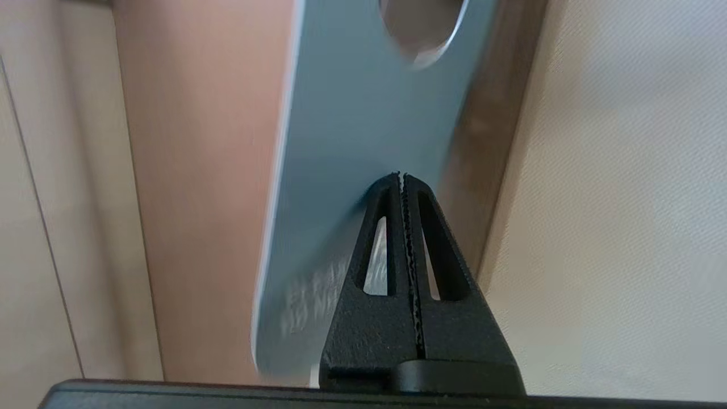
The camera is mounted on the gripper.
closest to lens, the spot at (685, 261) or the spot at (198, 238): The spot at (685, 261).
the spot at (633, 221) camera distance: 13.2 cm.
the spot at (684, 289) vs the spot at (32, 58) farther: The spot at (32, 58).
